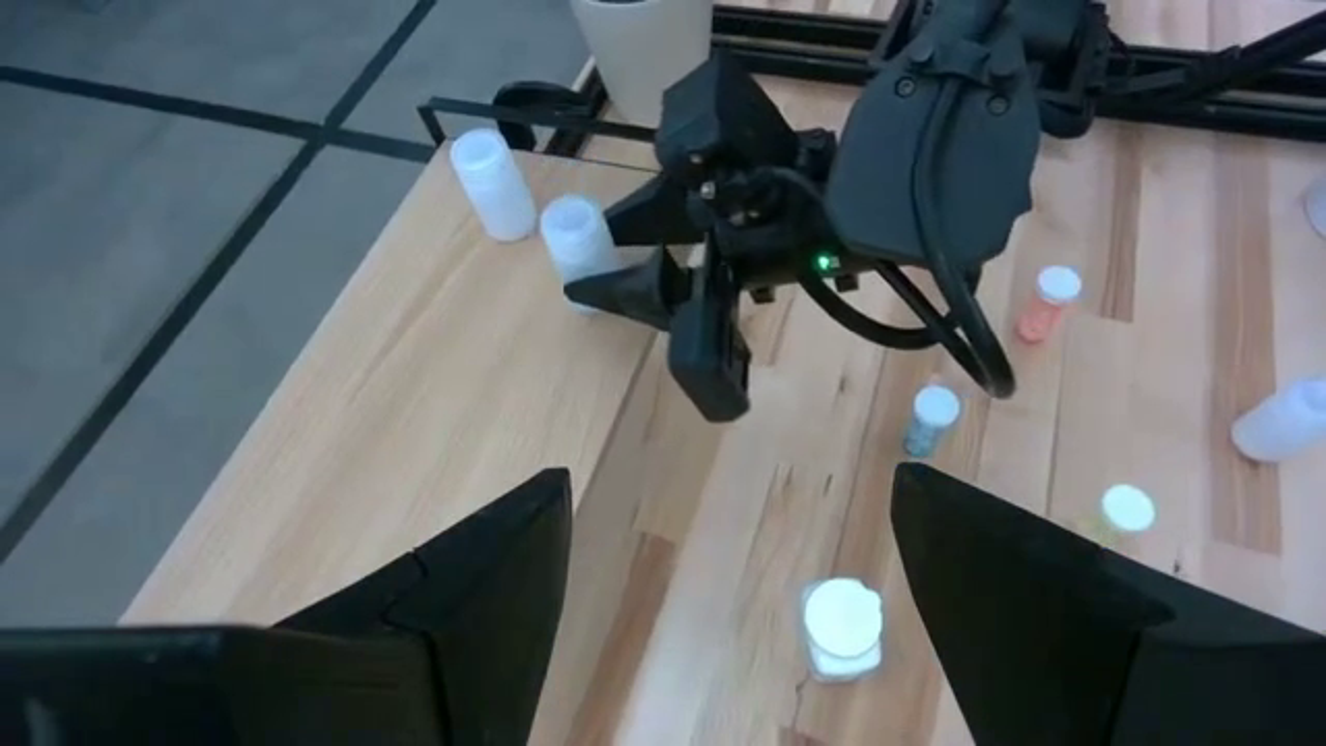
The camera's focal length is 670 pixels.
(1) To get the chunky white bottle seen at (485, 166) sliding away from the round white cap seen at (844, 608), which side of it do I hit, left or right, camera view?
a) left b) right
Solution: b
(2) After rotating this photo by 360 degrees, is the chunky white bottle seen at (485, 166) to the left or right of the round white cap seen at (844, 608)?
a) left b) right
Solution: a
